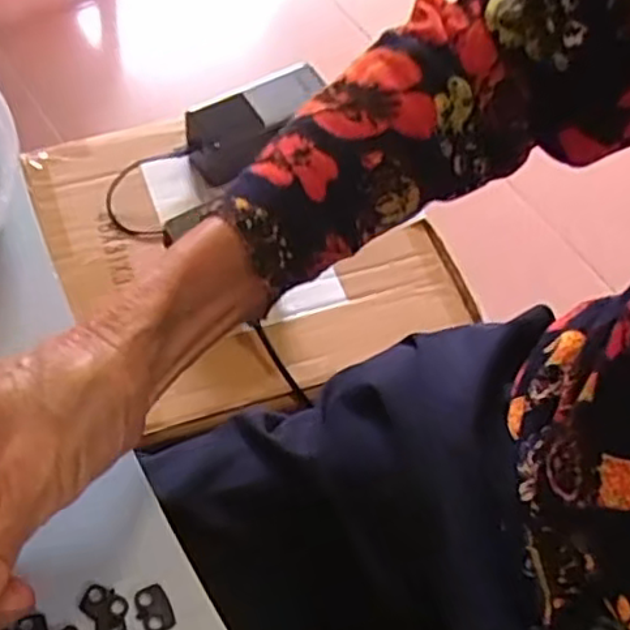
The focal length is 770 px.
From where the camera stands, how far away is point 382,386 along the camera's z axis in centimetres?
50.3

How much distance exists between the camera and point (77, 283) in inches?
25.41

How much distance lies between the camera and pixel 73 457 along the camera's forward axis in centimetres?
24.1

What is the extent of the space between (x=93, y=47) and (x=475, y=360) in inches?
56.67

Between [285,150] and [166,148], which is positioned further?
[166,148]

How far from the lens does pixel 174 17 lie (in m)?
1.899

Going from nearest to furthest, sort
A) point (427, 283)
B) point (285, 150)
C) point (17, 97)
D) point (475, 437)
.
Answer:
1. point (285, 150)
2. point (475, 437)
3. point (427, 283)
4. point (17, 97)

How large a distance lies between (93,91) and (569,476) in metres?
1.619

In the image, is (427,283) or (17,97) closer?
(427,283)

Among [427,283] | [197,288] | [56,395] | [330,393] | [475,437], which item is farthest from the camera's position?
[427,283]

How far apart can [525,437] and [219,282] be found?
21.1cm

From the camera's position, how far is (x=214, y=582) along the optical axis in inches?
19.73

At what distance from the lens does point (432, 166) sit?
358mm

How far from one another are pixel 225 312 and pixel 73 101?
1.546 metres

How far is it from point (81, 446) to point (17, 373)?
1.31 inches

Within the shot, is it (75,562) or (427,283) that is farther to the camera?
(427,283)

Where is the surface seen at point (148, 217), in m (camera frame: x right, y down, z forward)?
(-0.149, -0.085, 0.687)

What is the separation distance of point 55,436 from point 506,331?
35.2cm

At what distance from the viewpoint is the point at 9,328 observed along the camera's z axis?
348 millimetres

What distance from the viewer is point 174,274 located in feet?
0.942

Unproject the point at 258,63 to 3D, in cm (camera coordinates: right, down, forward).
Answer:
(-16.6, -70.0, 225.7)

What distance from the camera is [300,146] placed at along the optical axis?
0.327m

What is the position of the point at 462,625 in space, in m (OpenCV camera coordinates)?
(0.086, 0.182, 0.442)
